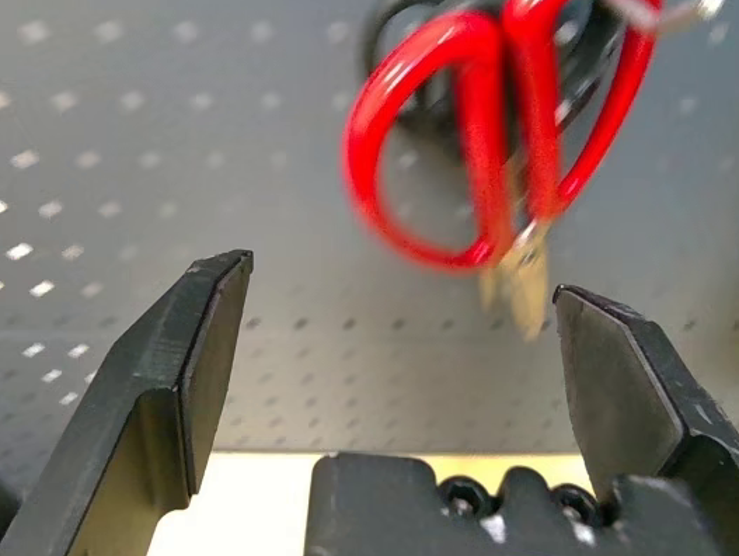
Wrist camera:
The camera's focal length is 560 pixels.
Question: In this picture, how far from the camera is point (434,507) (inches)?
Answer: 2.4 inches

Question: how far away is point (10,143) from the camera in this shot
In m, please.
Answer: 0.193 metres

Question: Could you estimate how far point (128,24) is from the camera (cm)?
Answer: 16.2 centimetres

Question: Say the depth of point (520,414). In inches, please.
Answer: 12.9 inches

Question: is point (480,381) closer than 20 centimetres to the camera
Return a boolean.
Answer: False

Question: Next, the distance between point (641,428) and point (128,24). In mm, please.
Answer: 169 millimetres

